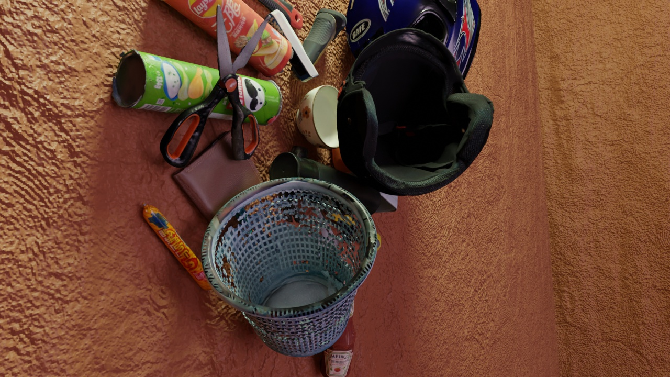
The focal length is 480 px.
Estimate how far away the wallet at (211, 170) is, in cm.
69.8
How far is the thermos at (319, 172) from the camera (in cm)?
82.1
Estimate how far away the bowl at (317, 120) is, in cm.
86.8
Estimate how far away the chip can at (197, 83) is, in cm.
65.4
